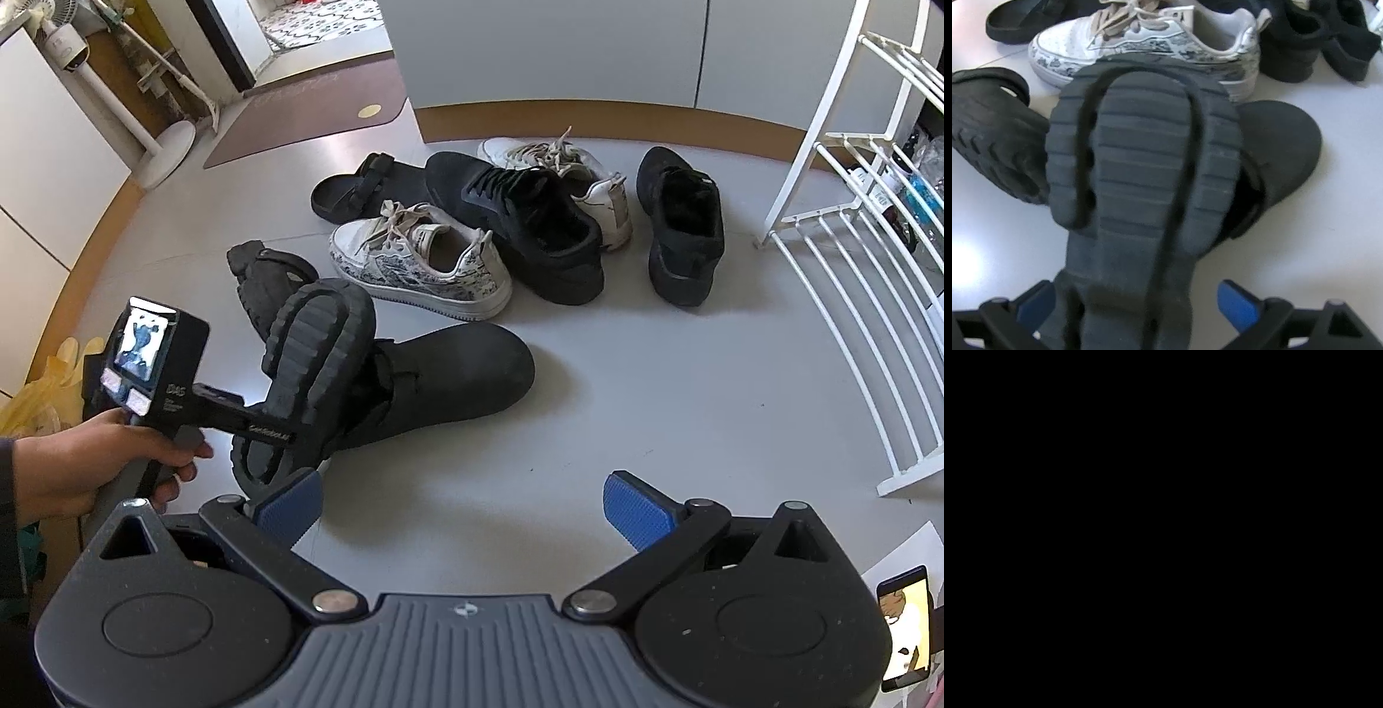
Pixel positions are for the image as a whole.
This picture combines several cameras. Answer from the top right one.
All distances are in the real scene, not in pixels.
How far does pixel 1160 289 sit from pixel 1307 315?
0.321 feet

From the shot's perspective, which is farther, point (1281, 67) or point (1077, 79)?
point (1281, 67)

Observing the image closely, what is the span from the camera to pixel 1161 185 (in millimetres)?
154

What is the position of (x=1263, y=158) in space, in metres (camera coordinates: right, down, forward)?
(0.079, -0.015, 0.222)

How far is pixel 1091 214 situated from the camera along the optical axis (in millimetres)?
158

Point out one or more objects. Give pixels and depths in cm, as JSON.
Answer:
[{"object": "black chunky sandal", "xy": [1138, 177], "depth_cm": 15.4}]

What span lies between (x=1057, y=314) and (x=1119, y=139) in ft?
0.374

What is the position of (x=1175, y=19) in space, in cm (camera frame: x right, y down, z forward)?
(1.2, -15.9, 25.5)

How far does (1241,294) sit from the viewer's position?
0.115 metres

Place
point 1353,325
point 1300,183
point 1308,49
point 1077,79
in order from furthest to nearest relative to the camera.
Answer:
point 1308,49, point 1300,183, point 1077,79, point 1353,325

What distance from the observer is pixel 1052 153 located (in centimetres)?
15.7

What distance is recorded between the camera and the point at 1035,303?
0.103m

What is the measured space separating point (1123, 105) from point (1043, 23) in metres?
0.275

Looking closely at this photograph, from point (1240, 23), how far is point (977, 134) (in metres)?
0.284

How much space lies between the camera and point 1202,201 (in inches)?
6.25

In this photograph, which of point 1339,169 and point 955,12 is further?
point 955,12

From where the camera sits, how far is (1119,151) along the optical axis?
0.511 ft

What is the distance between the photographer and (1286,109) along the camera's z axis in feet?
0.929
